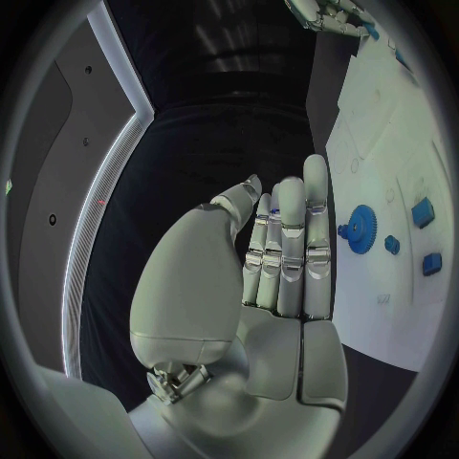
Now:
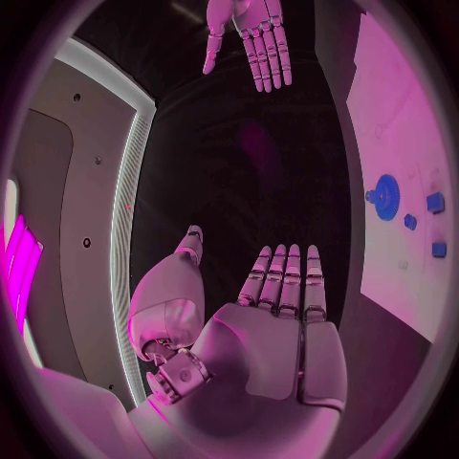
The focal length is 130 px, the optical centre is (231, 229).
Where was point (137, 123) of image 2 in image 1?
[132, 124]
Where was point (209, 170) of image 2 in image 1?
[186, 193]
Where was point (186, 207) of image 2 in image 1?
[156, 222]
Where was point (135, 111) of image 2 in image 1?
[134, 112]
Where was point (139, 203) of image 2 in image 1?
[112, 202]
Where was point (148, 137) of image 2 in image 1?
[139, 142]
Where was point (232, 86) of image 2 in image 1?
[227, 122]
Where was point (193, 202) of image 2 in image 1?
[164, 219]
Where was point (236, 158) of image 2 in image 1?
[214, 188]
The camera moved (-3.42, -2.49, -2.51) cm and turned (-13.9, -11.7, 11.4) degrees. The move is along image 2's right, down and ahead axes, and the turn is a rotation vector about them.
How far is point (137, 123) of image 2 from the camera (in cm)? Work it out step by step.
Same point in image 1: (132, 124)
Lens distortion: too large to triangulate
Depth by eye ≈ 106.4 cm
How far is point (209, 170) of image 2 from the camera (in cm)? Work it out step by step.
Same point in image 1: (186, 193)
Lens distortion: too large to triangulate
Depth by eye ≈ 78.1 cm
